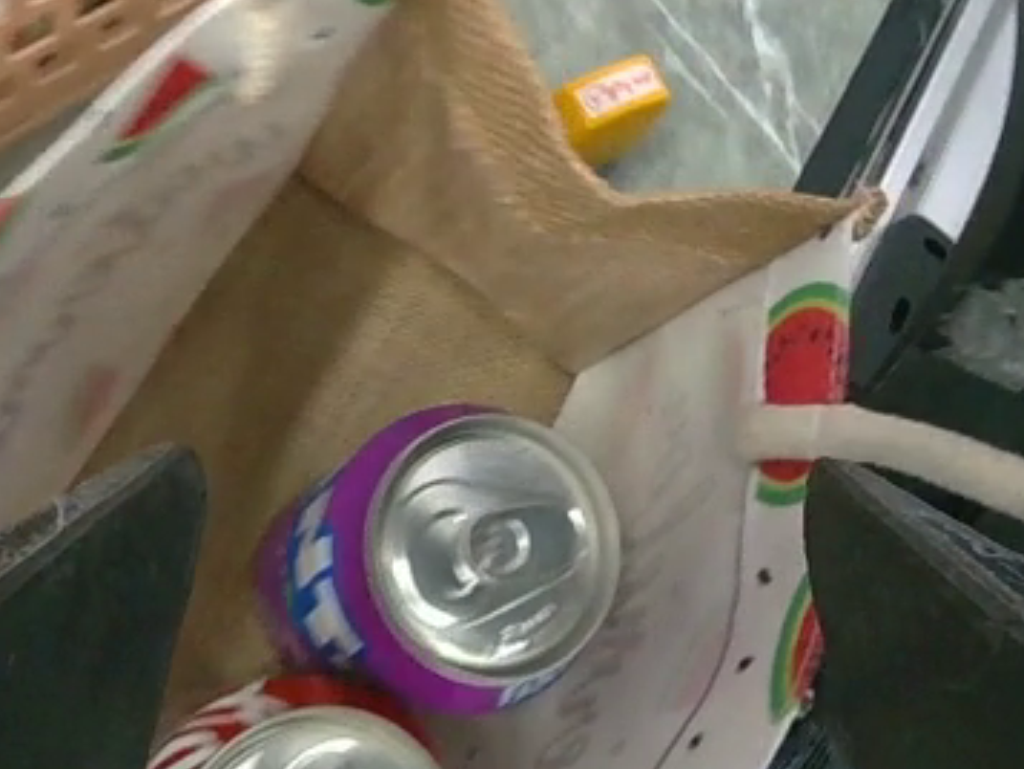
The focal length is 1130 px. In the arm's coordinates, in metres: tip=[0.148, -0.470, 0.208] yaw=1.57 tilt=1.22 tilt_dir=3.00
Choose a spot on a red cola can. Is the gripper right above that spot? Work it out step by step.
Red cola can: at (296, 695)
Spot straight below the gripper: (385, 561)
Error right in the picture ≈ -0.015 m
Error up in the picture ≈ -0.025 m
Picture right, in the arm's axes = (cos(yaw), sin(yaw)) = (cos(1.57), sin(1.57)) = (0.001, 1.000)
Picture up, in the arm's axes = (-sin(yaw), cos(yaw)) = (-1.000, 0.001)
Move = error right * picture right + error up * picture up = -0.015 * (0.001, 1.000) + (-0.025) * (-1.000, 0.001) = (0.025, -0.015) m
Goal = tip + move = (0.148, -0.470) + (0.025, -0.015) = (0.173, -0.485) m
Distance to move = sqrt(0.025^2 + (-0.015)^2) = 0.029 m
Lined up (within 0.02 m)? 0.029 >= 0.02, so no
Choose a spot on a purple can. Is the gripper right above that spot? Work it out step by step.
Purple can: at (443, 566)
Spot straight below the gripper: (385, 561)
Error right in the picture ≈ 0.012 m
Error up in the picture ≈ -0.001 m
Picture right, in the arm's axes = (cos(yaw), sin(yaw)) = (cos(1.57), sin(1.57)) = (0.001, 1.000)
Picture up, in the arm's axes = (-sin(yaw), cos(yaw)) = (-1.000, 0.001)
Move = error right * picture right + error up * picture up = 0.012 * (0.001, 1.000) + (-0.001) * (-1.000, 0.001) = (0.001, 0.012) m
Goal = tip + move = (0.148, -0.470) + (0.001, 0.012) = (0.149, -0.458) m
Distance to move = sqrt(0.001^2 + 0.012^2) = 0.012 m
Lined up (within 0.02 m)? 0.012 < 0.02, so yes
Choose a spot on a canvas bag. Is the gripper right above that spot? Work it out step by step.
Canvas bag: at (328, 222)
Spot straight below the gripper: (385, 561)
Error right in the picture ≈ 0.002 m
Error up in the picture ≈ 0.117 m
Picture right, in the arm's axes = (cos(yaw), sin(yaw)) = (cos(1.57), sin(1.57)) = (0.001, 1.000)
Picture up, in the arm's axes = (-sin(yaw), cos(yaw)) = (-1.000, 0.001)
Move = error right * picture right + error up * picture up = 0.002 * (0.001, 1.000) + 0.117 * (-1.000, 0.001) = (-0.117, 0.002) m
Goal = tip + move = (0.148, -0.470) + (-0.117, 0.002) = (0.031, -0.468) m
Distance to move = sqrt((-0.117)^2 + 0.002^2) = 0.117 m
Lined up (within 0.02 m)? 0.117 >= 0.02, so no
